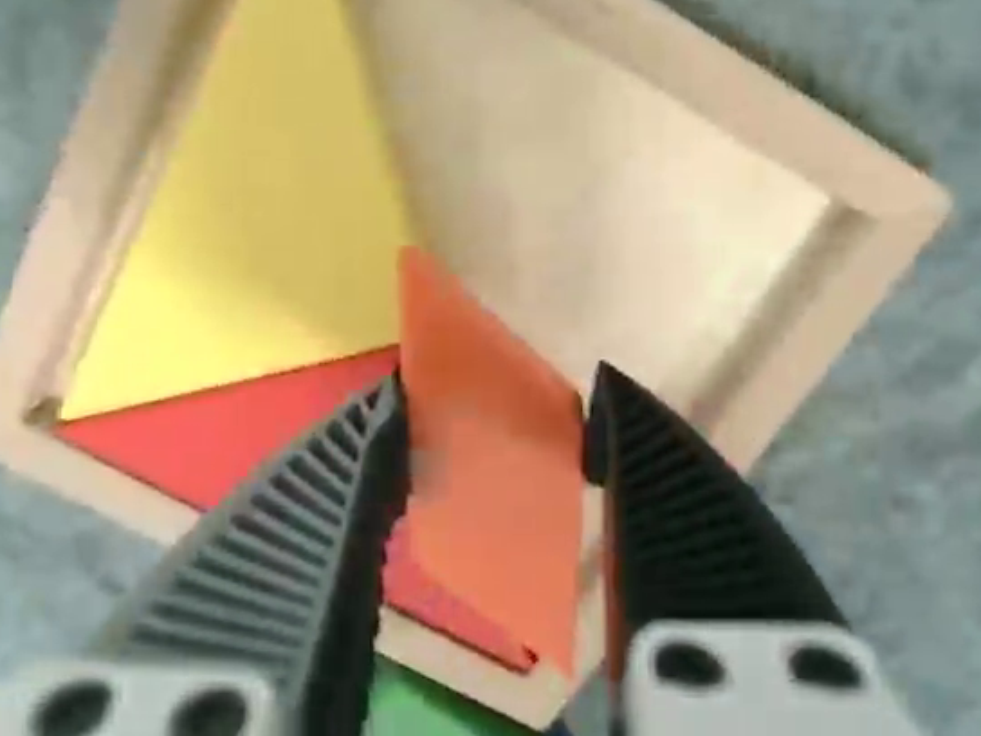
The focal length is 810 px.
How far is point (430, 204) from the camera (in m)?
0.133
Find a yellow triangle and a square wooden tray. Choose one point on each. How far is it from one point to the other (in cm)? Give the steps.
Yellow triangle: pixel (256, 275), depth ≈ 13.3 cm
Square wooden tray: pixel (660, 213), depth ≈ 13.2 cm
Offset across the image ≈ 6.7 cm
Depth offset = 13.3 - 13.2 = 0.1 cm
Straight-line distance = sqrt(offset across the image^2 + depth offset^2) = sqrt(6.7^2 + 0.1^2) = 6.7 cm
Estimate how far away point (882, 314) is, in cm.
13.8
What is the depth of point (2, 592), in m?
0.164
